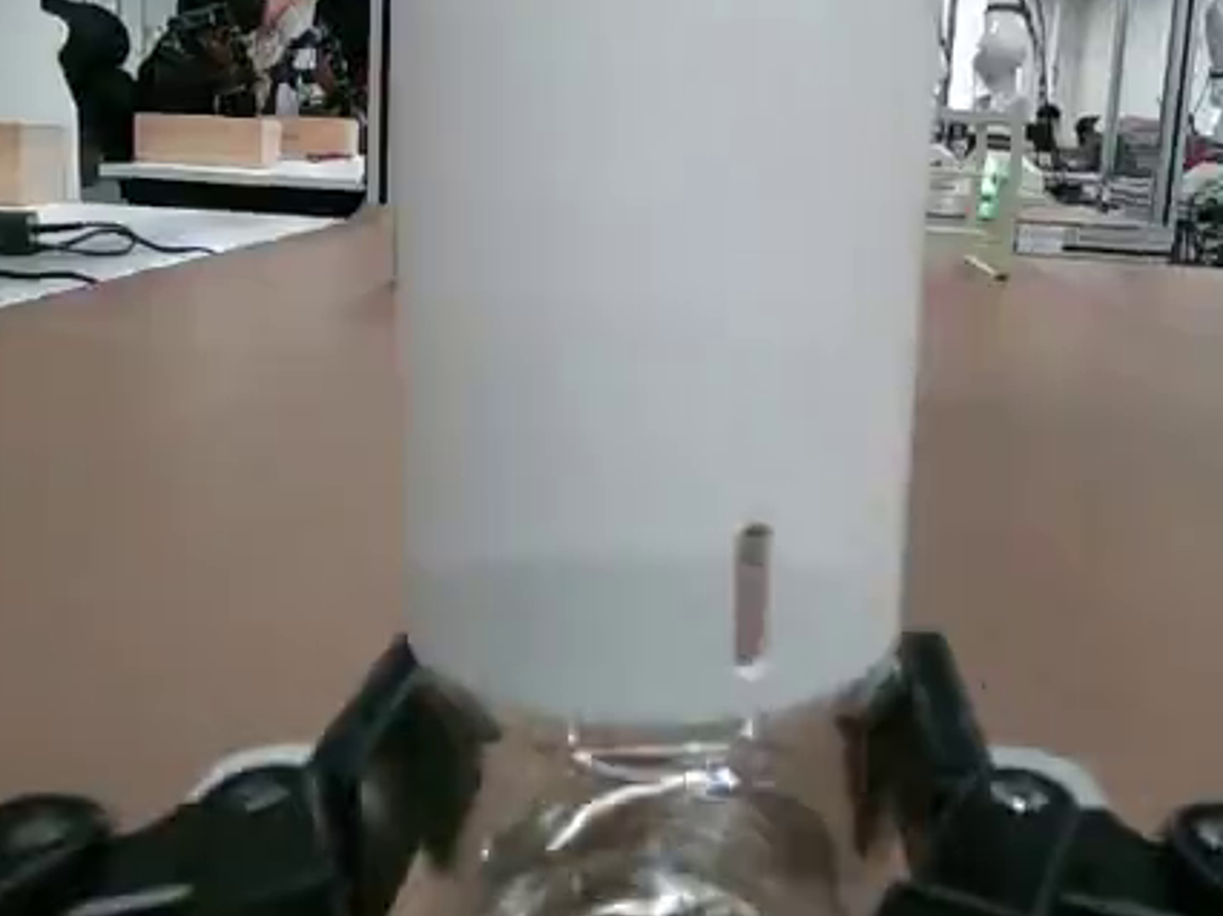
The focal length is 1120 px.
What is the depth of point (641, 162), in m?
0.105
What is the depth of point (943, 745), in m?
0.116
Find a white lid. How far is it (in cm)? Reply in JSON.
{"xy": [664, 188], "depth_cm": 10.6}
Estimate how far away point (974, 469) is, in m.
0.457
